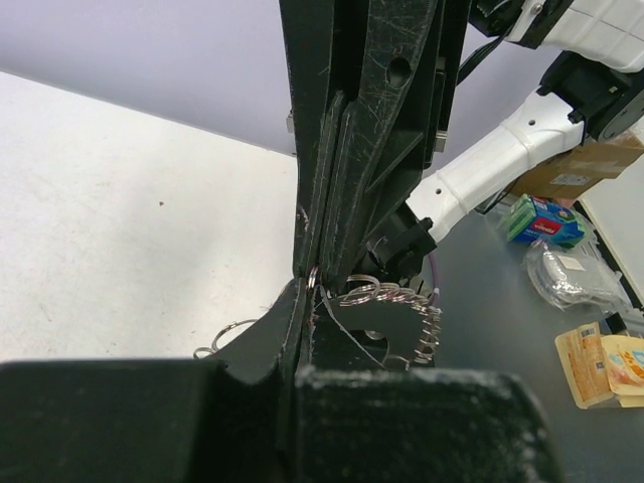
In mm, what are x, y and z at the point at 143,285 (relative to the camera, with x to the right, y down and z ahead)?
(-208, 46, 464)

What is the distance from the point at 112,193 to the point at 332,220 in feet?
1.61

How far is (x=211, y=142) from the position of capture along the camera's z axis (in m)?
0.67

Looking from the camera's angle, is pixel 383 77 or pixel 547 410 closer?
pixel 383 77

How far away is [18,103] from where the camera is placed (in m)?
0.58

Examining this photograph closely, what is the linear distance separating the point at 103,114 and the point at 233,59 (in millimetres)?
226

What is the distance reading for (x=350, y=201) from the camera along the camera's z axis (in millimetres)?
137

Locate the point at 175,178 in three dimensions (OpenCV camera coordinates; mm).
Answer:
(-215, -100, 588)

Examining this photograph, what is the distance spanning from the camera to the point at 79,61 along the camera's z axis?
0.65 meters

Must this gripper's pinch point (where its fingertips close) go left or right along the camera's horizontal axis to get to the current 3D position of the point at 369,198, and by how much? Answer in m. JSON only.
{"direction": "right", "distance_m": 0.024}

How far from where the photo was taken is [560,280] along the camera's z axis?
0.64m

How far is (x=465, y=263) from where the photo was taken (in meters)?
0.68

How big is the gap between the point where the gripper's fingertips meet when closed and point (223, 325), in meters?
0.34

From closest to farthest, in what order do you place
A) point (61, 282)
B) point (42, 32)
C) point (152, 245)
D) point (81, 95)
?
point (61, 282) → point (152, 245) → point (42, 32) → point (81, 95)

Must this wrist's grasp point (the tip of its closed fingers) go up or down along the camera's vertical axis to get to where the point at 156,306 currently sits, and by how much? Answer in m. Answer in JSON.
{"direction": "down", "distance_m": 0.052}

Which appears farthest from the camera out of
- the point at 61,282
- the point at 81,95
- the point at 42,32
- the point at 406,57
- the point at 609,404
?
the point at 81,95

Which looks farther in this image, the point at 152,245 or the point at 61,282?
the point at 152,245

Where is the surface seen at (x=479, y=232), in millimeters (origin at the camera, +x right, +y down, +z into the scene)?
(301, -25, 746)

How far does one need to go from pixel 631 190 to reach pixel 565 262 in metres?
2.24

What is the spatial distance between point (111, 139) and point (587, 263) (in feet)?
2.68

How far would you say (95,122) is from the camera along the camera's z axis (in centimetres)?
60.8

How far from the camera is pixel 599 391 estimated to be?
522 mm

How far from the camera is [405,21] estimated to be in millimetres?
119

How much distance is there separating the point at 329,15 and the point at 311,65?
1.6cm

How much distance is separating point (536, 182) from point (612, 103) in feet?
1.78

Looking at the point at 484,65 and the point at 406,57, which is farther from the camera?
the point at 484,65

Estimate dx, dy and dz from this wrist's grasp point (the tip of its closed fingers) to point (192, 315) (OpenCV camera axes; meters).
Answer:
(-0.143, 0.064, 0.310)
